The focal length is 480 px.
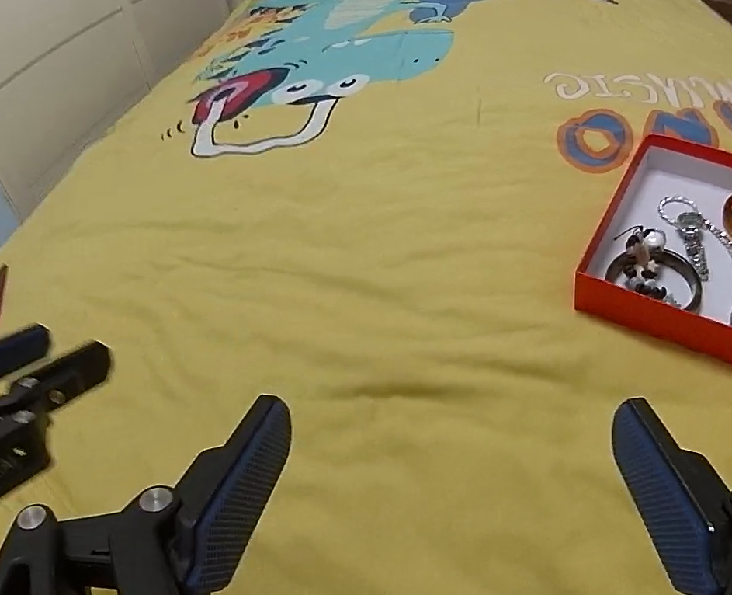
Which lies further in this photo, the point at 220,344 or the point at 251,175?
the point at 251,175

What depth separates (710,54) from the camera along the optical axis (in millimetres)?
542

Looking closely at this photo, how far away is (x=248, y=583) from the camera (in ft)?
0.791

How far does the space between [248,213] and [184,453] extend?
26.0cm

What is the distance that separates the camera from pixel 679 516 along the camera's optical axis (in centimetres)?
6.8

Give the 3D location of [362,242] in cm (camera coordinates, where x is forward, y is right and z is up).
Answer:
(41.3, -0.3, 4.7)

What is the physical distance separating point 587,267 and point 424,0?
946 mm

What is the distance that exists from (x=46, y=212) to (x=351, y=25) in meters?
0.740

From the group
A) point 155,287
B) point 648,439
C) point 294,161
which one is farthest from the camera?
point 294,161

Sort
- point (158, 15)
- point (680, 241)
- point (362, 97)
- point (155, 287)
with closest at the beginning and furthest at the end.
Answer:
point (680, 241) → point (155, 287) → point (362, 97) → point (158, 15)

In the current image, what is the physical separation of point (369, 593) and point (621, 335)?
0.225 m

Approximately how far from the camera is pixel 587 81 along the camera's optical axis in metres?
0.526

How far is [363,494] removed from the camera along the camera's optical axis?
265mm

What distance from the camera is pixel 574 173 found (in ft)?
1.322

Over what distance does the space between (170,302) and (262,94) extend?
0.438 metres

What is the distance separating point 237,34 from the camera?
116.0 centimetres

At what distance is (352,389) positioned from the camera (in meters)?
0.319

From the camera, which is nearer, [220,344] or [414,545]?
[414,545]

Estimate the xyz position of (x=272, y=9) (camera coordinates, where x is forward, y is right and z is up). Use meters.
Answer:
(1.277, -0.326, 0.877)

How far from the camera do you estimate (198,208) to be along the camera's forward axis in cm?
52.9

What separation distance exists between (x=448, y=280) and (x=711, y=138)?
0.319 meters

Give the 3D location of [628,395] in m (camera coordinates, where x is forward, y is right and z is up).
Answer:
(0.257, 0.158, -0.063)

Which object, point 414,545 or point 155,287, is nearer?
point 414,545
